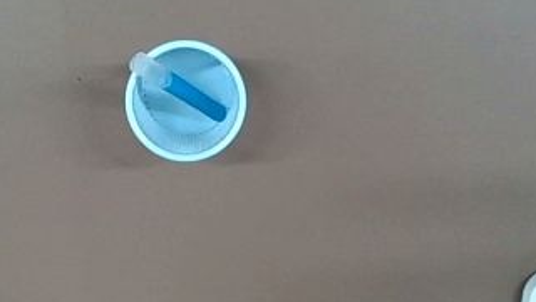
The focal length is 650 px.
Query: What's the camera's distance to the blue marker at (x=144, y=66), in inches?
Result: 18.7 in
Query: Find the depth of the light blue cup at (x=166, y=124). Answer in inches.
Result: 22.9 in
